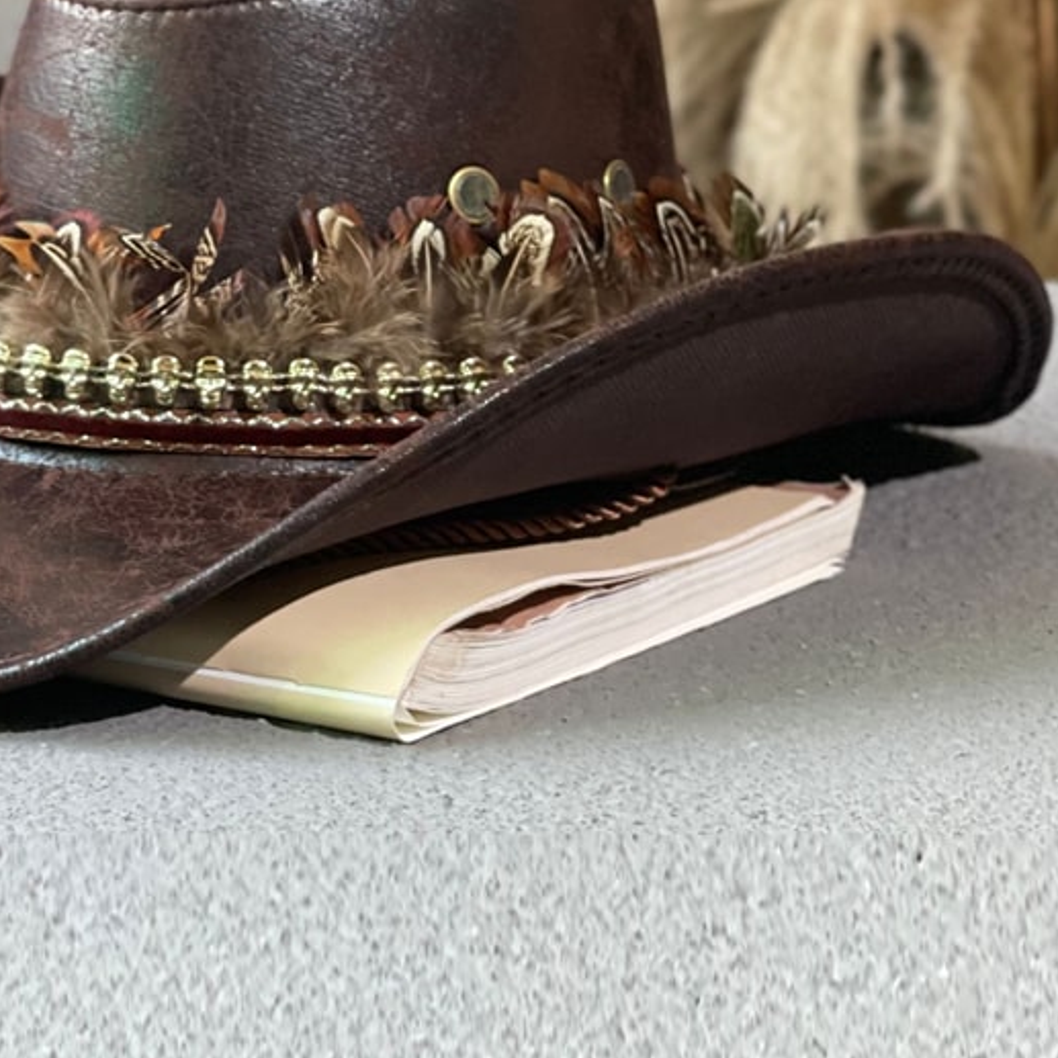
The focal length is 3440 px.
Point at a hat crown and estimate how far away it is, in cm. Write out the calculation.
Pixel: (314, 74)
Edges: (1, 99), (657, 62)
Size in pixels = sqrt((657 - 1)^2 + (99 - 62)^2) = 657 px
Real size: about 15.6 cm
Depth = focal length * real size / size in pixels = 3440 * 15.6 / 657 = 81.7 cm
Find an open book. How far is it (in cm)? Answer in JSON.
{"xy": [441, 610], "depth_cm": 75.1}
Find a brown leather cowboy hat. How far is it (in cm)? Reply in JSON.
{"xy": [199, 312], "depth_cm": 80.6}
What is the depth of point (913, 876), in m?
0.686
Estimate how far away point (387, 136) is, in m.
0.809
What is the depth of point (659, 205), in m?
0.849
